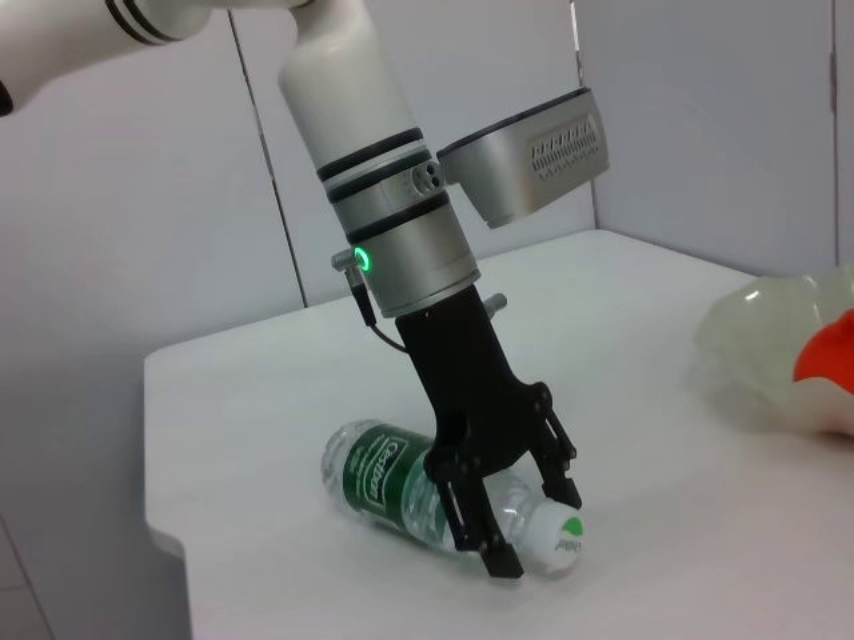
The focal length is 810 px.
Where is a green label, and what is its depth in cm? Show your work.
Pixel: (387, 452)
Opposite edges: (370, 512), (396, 428)
Apparent size = √((396 - 370)² + (512 - 428)²) = 88 px
True size ≈ 5.3 cm
Depth = focal length · true size / apparent size = 810 · 5.3 / 88 = 48.8 cm
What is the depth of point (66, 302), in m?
0.889
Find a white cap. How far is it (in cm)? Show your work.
Pixel: (555, 527)
Opposite edges: (543, 564), (566, 505)
Apparent size = √((566 - 543)² + (564 - 505)²) = 63 px
True size ≈ 3.2 cm
Depth = focal length · true size / apparent size = 810 · 3.2 / 63 = 41.1 cm
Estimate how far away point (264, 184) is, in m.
0.926
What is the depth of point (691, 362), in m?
0.654
